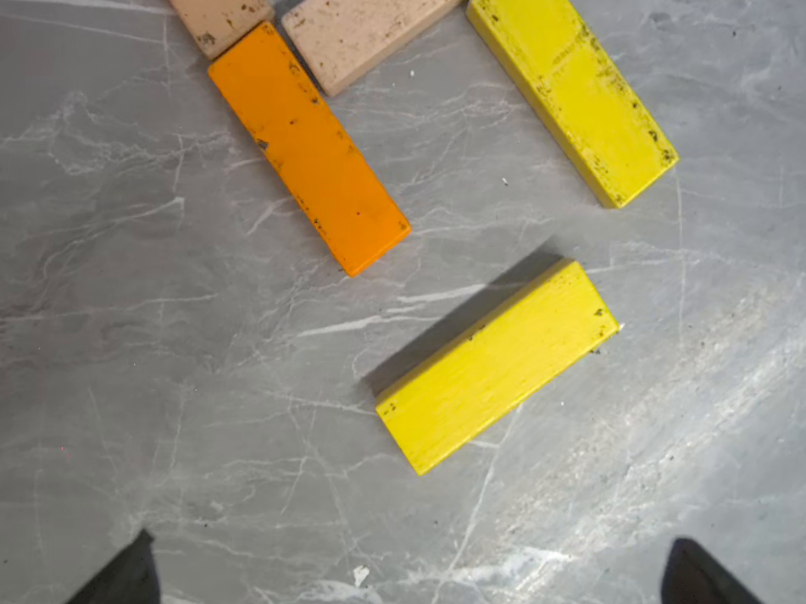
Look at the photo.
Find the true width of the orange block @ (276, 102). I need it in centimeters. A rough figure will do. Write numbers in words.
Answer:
Three centimetres
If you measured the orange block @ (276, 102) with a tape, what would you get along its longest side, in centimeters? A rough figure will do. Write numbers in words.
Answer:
Nine centimetres
